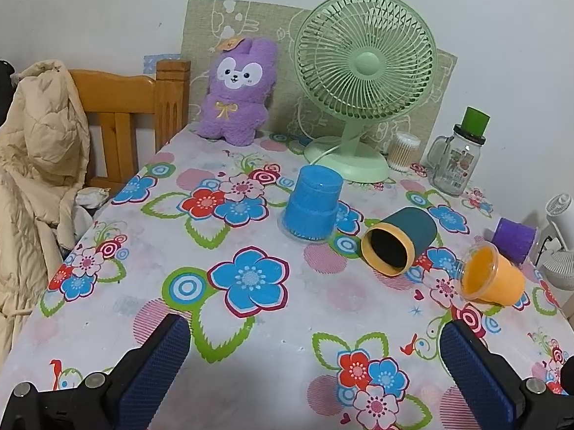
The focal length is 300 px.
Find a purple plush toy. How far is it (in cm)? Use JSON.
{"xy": [242, 76], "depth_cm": 50.7}
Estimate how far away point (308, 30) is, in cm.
37.7
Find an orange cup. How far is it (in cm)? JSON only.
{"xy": [491, 278], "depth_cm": 31.2}
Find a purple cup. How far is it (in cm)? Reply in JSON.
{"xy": [512, 238], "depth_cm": 42.9}
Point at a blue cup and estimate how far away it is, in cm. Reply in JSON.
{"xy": [310, 212], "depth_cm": 35.4}
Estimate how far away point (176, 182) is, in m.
0.423
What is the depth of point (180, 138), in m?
0.545
